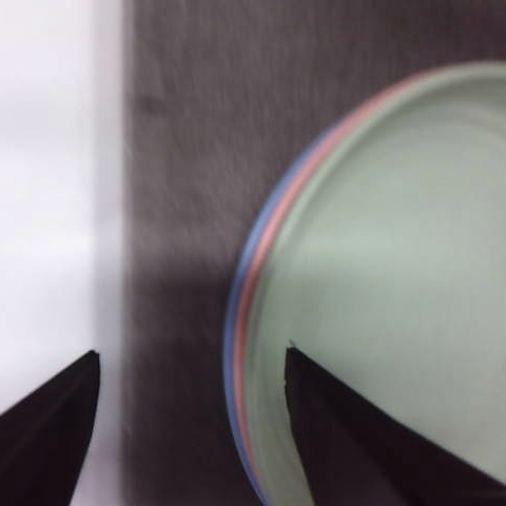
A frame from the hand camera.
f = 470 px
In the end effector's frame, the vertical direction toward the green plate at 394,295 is down.
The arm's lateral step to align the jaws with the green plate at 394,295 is 8.8 centimeters right.
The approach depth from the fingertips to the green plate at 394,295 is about 8.3 centimeters.
